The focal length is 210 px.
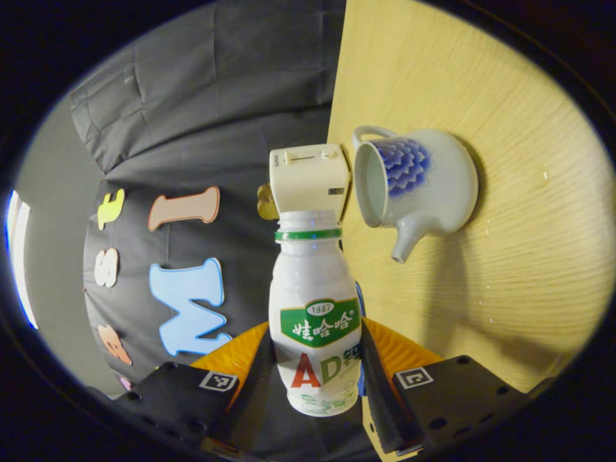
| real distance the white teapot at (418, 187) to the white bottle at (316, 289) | 9 centimeters |
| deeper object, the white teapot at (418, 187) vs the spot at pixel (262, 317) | the spot at pixel (262, 317) |
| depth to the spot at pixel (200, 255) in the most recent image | 62 centimeters |
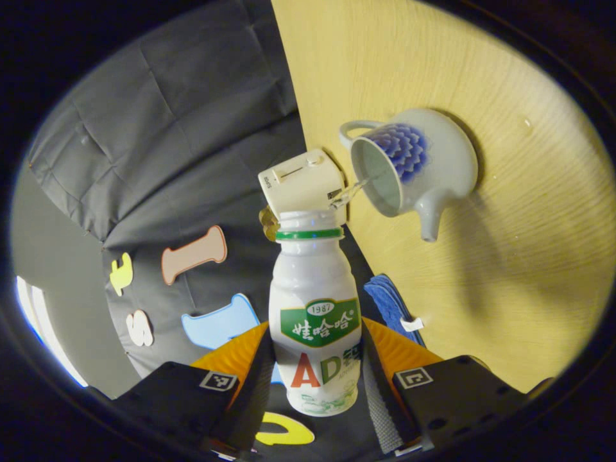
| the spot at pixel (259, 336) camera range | 11 centimeters |
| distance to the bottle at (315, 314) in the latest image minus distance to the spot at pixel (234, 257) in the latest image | -55 centimeters |
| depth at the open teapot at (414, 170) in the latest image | 10 centimeters |
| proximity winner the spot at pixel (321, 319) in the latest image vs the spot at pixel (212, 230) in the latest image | the spot at pixel (321, 319) in the latest image |
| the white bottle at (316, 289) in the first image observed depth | 10 centimeters |
